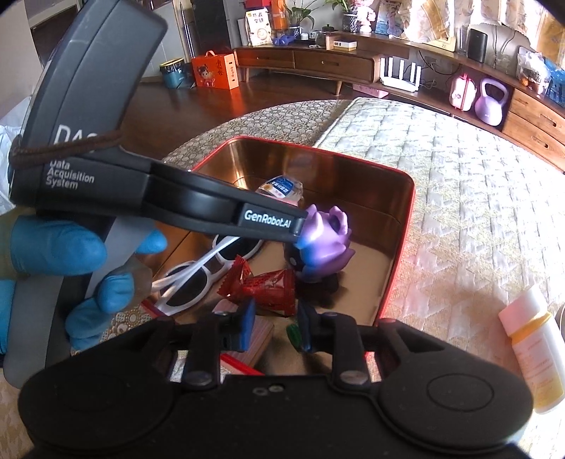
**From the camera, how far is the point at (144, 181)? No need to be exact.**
8 cm

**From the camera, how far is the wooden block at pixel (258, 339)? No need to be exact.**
18 cm

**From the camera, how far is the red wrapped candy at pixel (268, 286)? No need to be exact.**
18 cm

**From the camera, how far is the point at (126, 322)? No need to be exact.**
20 cm

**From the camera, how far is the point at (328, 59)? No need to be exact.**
137 cm

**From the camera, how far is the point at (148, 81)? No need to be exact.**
264 cm

